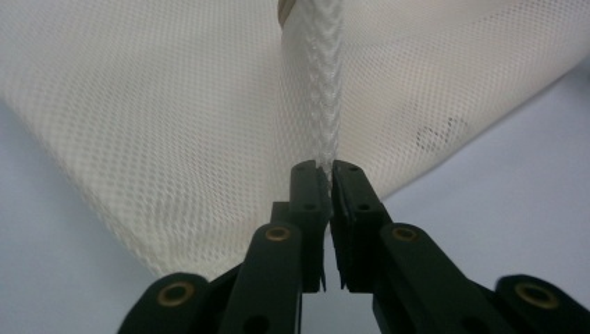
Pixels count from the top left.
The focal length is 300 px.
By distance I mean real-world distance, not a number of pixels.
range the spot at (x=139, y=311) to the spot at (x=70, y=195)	13.9 cm
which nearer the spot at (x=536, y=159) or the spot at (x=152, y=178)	The spot at (x=152, y=178)
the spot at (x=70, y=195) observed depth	15.7 cm
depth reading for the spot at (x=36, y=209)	15.1 cm
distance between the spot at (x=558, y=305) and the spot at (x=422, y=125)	16.2 cm
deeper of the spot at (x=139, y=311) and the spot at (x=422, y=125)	The spot at (x=422, y=125)
